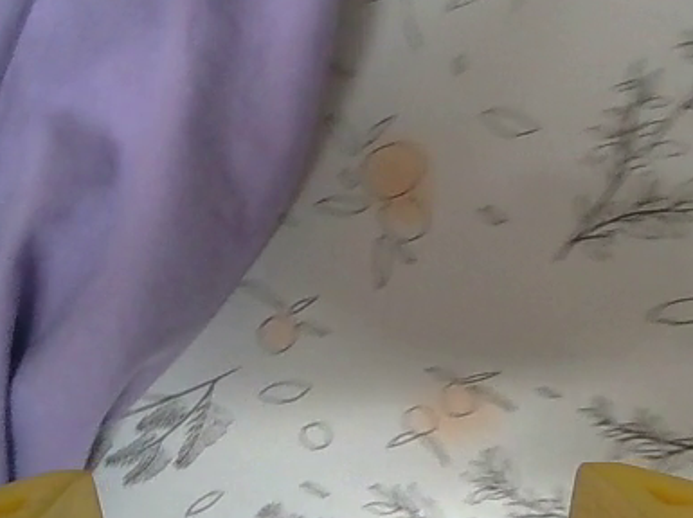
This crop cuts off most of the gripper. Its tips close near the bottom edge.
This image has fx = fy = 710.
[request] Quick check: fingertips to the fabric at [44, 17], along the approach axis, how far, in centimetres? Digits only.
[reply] 8.8
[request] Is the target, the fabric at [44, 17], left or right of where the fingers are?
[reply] left
